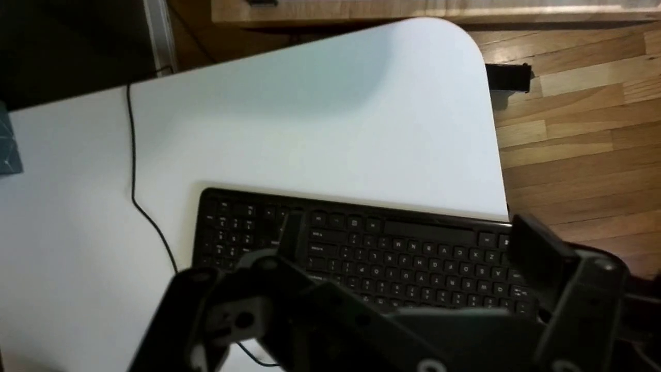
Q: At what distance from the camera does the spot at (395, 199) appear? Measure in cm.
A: About 49.7 centimeters
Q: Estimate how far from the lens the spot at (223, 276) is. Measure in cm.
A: About 11.4 centimeters
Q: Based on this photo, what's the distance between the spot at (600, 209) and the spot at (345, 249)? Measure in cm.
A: About 100.1 centimeters
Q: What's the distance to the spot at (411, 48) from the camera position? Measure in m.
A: About 0.478 meters
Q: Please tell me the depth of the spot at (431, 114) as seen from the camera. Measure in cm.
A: About 48.1 centimeters
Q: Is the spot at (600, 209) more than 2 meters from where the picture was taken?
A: No
